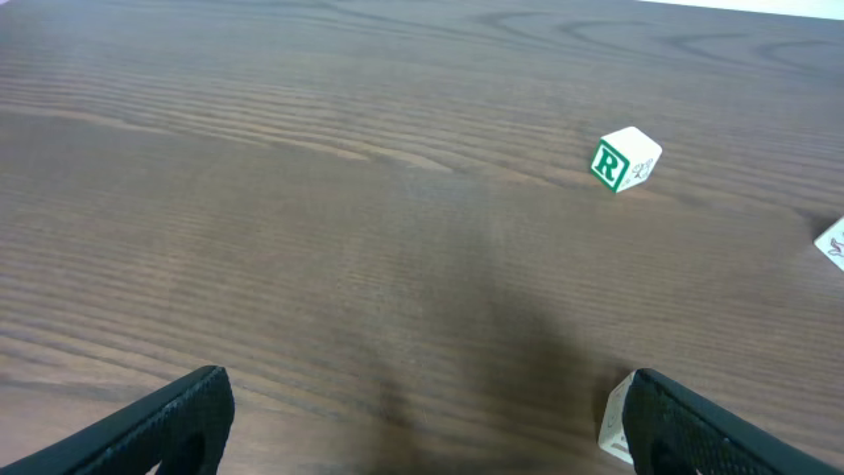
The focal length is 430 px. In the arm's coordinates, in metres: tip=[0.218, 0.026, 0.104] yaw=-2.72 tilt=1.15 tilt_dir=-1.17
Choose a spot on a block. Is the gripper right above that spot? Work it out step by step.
Block: at (824, 242)
Spot straight below the gripper: below the image
Offset right in the image ≈ 0.258 m
Offset up in the image ≈ 0.135 m
Image right, in the arm's axes = (cos(yaw), sin(yaw)) = (cos(-2.72), sin(-2.72)) = (-0.912, -0.409)
Image up, in the arm's axes = (-sin(yaw), cos(yaw)) = (0.409, -0.912)
Move = offset right × image right + offset up × image up = 0.258 × (-0.912, -0.409) + 0.135 × (0.409, -0.912) = (-0.180, -0.229) m
Target = tip + move = (0.218, 0.026) + (-0.180, -0.229) = (0.038, -0.203) m
Distance to move = √((-0.180)² + (-0.229)²) = 0.291 m
Lined up (within 0.02 m)? 0.291 ≥ 0.02, so no
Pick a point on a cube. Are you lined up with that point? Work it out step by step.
Cube: at (628, 152)
Spot straight below the gripper: below the image
Offset right in the image ≈ 0.138 m
Offset up in the image ≈ 0.190 m
Image right, in the arm's axes = (cos(yaw), sin(yaw)) = (cos(-2.72), sin(-2.72)) = (-0.912, -0.409)
Image up, in the arm's axes = (-sin(yaw), cos(yaw)) = (0.409, -0.912)
Move = offset right × image right + offset up × image up = 0.138 × (-0.912, -0.409) + 0.190 × (0.409, -0.912) = (-0.048, -0.230) m
Target = tip + move = (0.218, 0.026) + (-0.048, -0.230) = (0.170, -0.204) m
Distance to move = √((-0.048)² + (-0.230)²) = 0.235 m
Lined up (within 0.02 m)? 0.235 ≥ 0.02, so no
